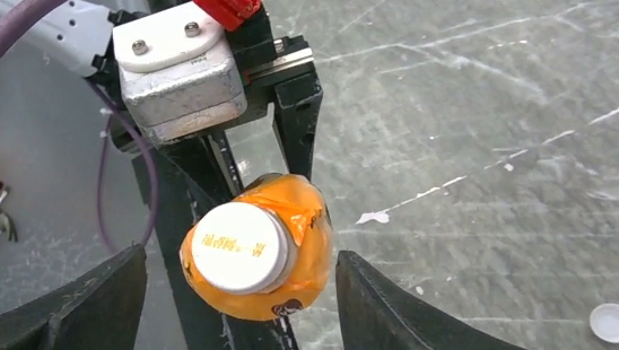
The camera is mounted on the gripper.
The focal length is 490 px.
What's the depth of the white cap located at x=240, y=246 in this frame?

0.161 meters.

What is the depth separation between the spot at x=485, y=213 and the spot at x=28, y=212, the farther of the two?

0.166 meters.

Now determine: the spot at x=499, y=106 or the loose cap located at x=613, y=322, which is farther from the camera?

The spot at x=499, y=106.

